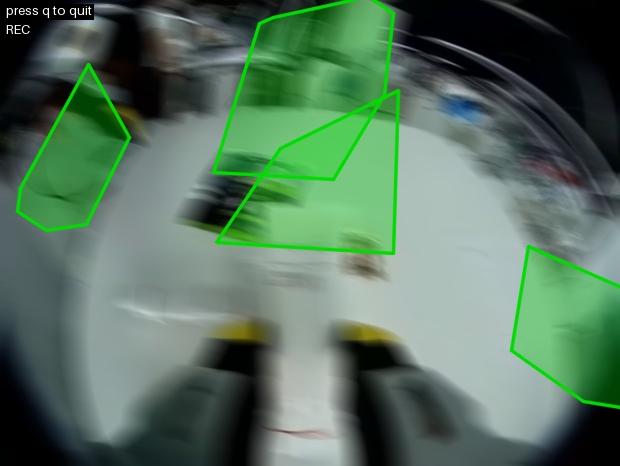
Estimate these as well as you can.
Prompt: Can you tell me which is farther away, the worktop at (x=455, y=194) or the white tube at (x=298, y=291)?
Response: the worktop

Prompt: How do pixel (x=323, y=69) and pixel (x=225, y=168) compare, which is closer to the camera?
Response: pixel (x=225, y=168)

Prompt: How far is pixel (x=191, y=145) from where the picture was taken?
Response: 297 millimeters

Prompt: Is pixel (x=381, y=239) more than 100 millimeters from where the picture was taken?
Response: yes

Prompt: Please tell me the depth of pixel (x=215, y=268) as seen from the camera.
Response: 182 millimeters

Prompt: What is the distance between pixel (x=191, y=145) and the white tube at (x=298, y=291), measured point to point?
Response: 338 millimeters

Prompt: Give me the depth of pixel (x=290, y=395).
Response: 97 millimeters

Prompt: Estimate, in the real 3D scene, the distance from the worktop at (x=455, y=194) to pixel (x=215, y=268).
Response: 487 millimeters

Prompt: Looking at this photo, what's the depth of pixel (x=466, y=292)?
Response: 217 millimeters

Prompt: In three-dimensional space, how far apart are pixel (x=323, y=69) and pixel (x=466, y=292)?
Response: 2017 millimeters

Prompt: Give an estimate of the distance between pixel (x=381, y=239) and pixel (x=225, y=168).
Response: 236 millimeters

